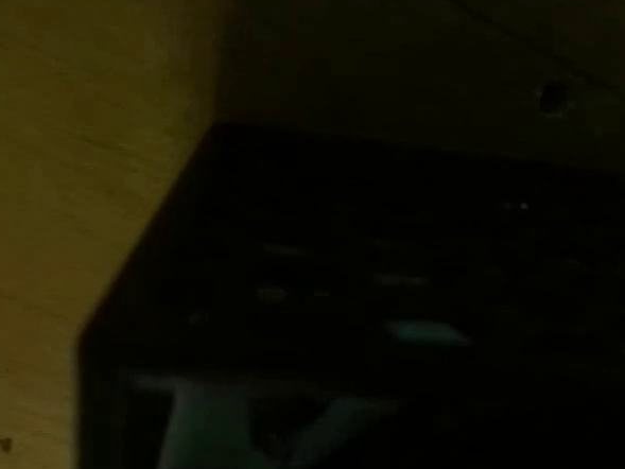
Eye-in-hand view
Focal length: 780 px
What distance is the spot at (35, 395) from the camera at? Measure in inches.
9.0

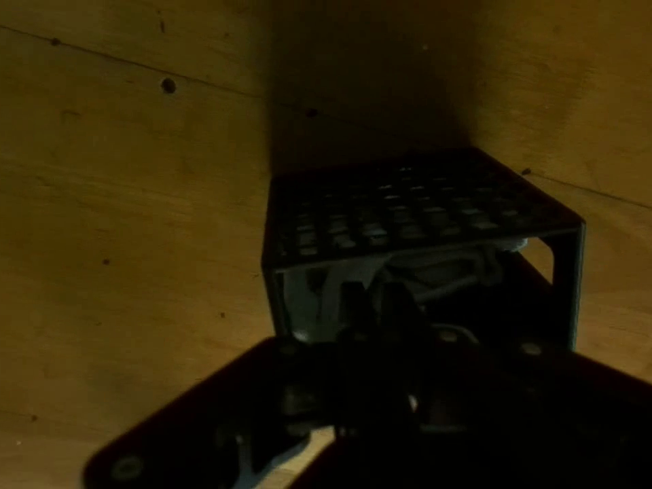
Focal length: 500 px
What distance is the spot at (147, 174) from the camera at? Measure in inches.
12.8

